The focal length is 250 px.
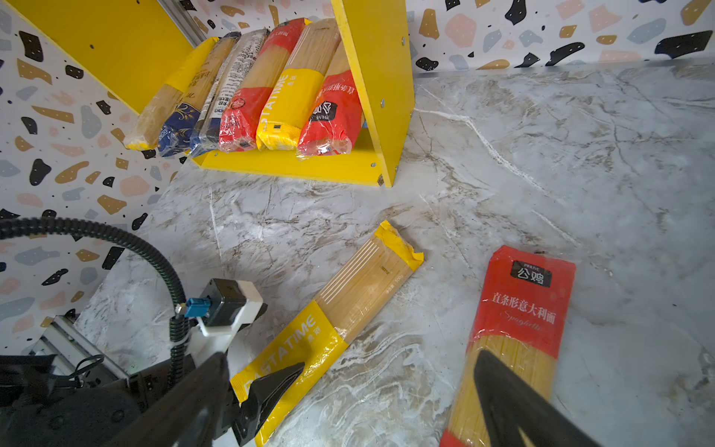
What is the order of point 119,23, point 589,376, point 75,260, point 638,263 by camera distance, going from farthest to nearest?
point 75,260 > point 119,23 > point 638,263 > point 589,376

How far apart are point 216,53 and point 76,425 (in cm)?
56.1

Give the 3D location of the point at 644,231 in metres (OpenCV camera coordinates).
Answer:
(0.359, 0.013, 0.308)

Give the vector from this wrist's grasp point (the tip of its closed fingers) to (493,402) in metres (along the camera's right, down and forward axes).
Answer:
(0.048, 0.006, -0.012)

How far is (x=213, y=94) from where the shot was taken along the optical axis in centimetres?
42.6

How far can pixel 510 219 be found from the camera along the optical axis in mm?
362

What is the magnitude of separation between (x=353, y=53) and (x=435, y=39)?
1.222ft

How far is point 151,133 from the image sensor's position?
0.460 m

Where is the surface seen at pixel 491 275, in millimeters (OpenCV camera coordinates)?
(177, 66, 320)

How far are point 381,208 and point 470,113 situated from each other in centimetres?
24.4

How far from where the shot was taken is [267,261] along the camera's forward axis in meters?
0.458

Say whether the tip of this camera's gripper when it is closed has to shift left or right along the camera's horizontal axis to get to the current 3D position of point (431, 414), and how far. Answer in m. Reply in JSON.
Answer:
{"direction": "right", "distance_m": 0.094}

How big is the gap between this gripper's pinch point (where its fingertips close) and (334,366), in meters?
0.289

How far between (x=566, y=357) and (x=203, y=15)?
0.994 metres

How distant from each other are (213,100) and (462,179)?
1.413 feet

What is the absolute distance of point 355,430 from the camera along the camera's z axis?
307 millimetres

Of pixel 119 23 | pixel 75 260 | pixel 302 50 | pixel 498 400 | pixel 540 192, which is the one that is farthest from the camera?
pixel 75 260

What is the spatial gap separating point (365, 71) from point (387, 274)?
240 millimetres

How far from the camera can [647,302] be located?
0.278m

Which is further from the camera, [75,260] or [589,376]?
[75,260]

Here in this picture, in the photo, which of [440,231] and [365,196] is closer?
[440,231]

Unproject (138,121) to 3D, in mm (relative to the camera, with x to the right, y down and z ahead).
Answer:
(-396, -172, 465)

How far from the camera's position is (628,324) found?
10.82 inches

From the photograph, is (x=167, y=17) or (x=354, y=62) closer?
(x=354, y=62)

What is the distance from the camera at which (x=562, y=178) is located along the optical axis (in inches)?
14.41

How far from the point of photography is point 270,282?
437mm

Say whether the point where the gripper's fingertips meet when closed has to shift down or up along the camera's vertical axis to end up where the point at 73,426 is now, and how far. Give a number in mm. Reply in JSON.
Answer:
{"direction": "down", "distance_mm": 63}
